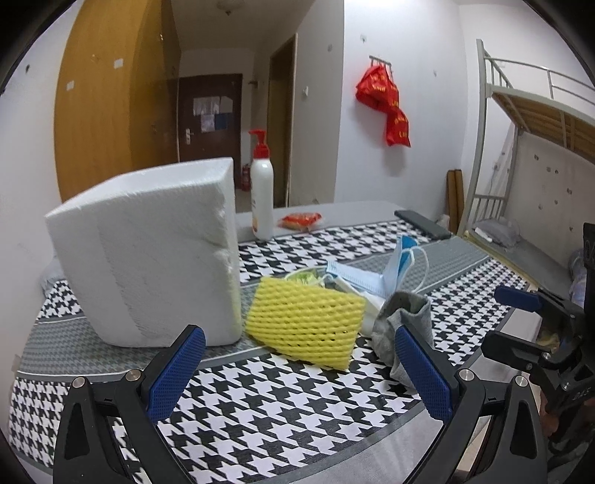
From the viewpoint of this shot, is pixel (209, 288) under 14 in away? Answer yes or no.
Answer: yes
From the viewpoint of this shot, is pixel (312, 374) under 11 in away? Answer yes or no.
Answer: yes
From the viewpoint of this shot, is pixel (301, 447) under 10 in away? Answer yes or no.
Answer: yes
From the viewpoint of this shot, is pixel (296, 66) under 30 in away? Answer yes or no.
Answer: no
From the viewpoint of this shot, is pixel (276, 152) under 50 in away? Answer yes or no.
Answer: no
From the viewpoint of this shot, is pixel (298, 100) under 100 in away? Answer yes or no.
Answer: yes
